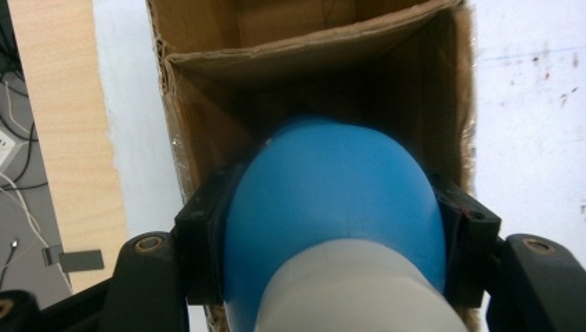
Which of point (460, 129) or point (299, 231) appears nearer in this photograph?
point (299, 231)

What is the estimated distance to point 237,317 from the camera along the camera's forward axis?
0.073 metres

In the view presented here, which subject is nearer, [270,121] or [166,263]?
[166,263]

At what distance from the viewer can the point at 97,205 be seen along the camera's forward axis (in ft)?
0.980

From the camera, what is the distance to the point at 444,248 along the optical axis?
0.252 ft

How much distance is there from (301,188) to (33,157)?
124.3cm

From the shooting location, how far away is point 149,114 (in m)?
0.271

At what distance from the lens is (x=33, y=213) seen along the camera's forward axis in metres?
1.005

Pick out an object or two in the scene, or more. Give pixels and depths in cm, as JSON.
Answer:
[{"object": "blue-and-grey bottle", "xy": [332, 228], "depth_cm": 6.6}, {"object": "open cardboard box", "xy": [441, 83], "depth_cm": 10.6}]

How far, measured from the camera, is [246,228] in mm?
73

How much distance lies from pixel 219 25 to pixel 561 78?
0.278 meters

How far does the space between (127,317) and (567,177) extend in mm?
350

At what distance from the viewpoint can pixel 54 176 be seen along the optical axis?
0.298m

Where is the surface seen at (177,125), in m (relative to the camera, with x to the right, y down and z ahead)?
(-0.039, -0.014, 0.101)

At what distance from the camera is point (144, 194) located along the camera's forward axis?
284 millimetres

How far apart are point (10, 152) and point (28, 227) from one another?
0.256 meters

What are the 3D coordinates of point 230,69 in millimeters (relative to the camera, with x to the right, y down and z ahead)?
(-25, -38, 119)

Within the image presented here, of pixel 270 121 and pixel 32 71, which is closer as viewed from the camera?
pixel 270 121
